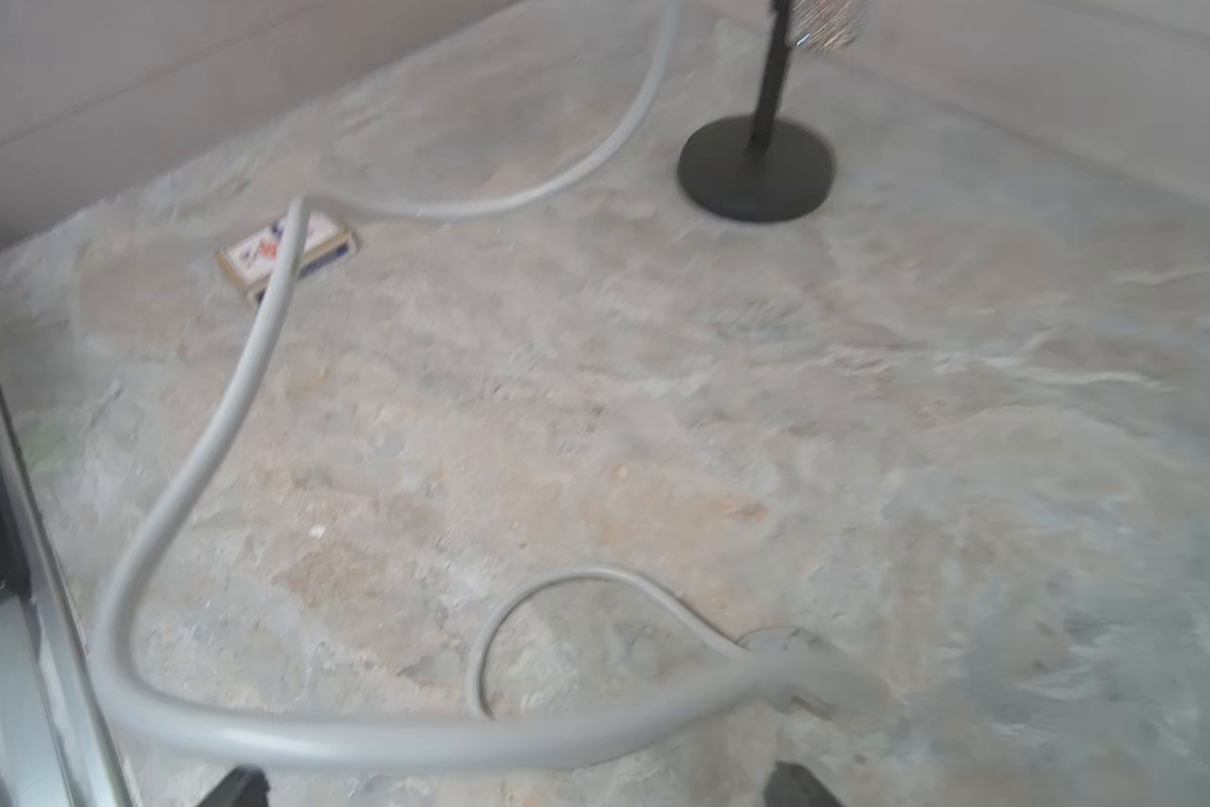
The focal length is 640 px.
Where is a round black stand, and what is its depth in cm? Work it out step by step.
Pixel: (750, 183)
Opposite edges: (678, 163), (833, 175)
Apparent size = sqrt((833 - 678)**2 + (175 - 163)**2) = 155 px
True size ~ 11.3 cm
Depth = focal length * true size / apparent size = 640 * 11.3 / 155 = 46.7 cm
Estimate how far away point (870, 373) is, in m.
0.387
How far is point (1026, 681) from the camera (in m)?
0.285
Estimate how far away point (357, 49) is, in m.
0.717
